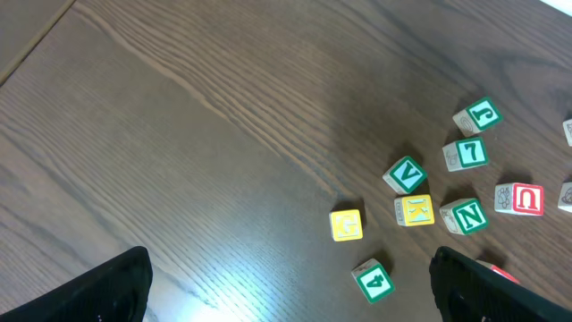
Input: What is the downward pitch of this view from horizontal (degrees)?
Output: 80
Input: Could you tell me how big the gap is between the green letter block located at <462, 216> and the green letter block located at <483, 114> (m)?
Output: 0.073
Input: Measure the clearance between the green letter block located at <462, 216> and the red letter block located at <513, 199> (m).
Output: 0.024
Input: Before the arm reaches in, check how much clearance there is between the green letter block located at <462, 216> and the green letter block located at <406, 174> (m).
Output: 0.037
